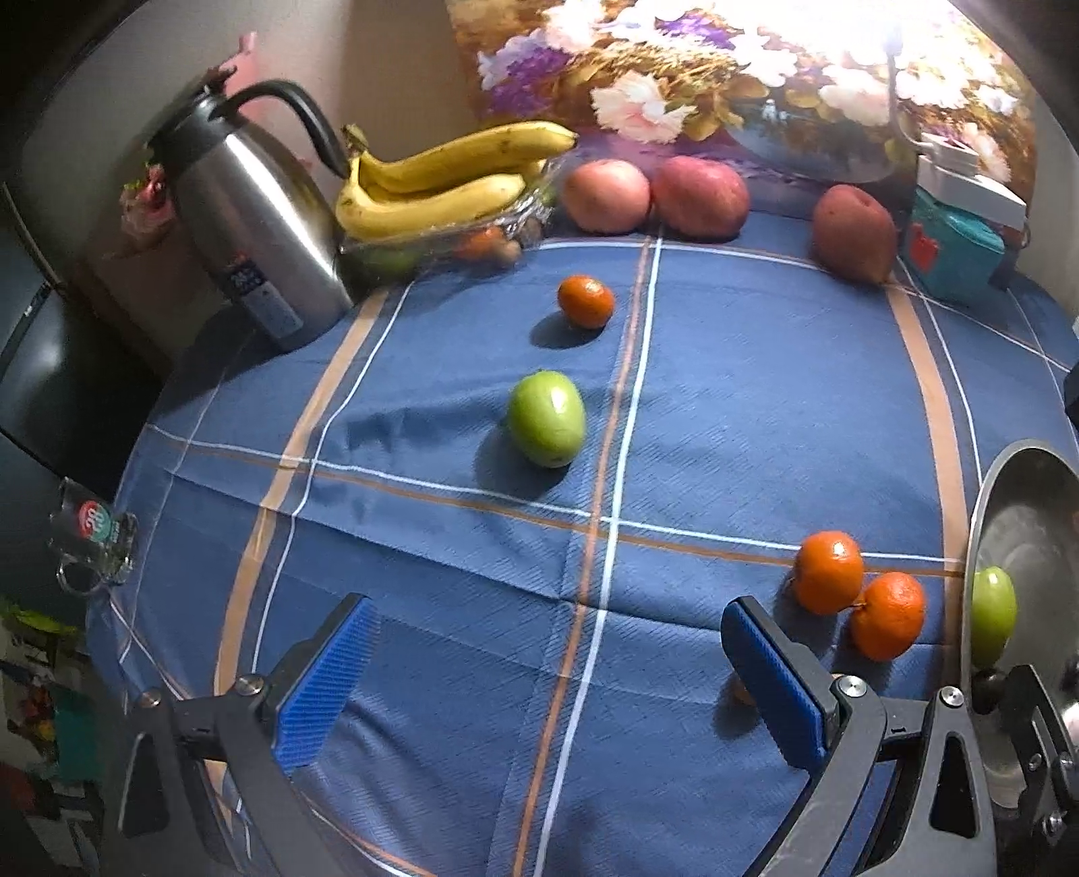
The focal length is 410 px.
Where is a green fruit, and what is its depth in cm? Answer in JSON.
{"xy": [545, 418], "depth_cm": 19.3}
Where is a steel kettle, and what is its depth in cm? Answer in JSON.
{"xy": [264, 233], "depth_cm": 23.1}
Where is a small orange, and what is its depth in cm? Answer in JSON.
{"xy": [829, 567], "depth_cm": 13.7}
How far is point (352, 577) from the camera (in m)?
0.21
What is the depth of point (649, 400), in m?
0.22
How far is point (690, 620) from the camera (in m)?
0.17
